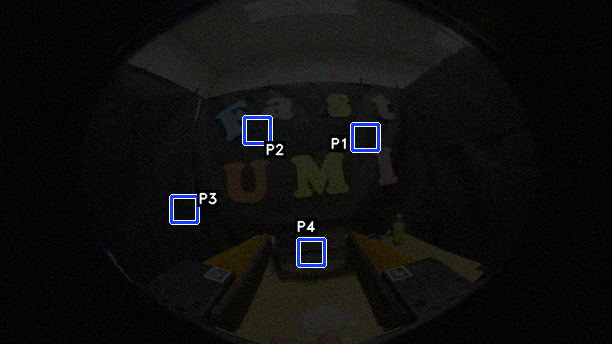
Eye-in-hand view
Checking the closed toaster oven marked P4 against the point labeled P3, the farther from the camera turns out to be the point labeled P3.
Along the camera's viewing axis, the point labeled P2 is 972 millimetres out.
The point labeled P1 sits 1024 millimetres from the camera.
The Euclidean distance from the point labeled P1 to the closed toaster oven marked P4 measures 917 millimetres.
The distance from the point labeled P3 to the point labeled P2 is 784 millimetres.
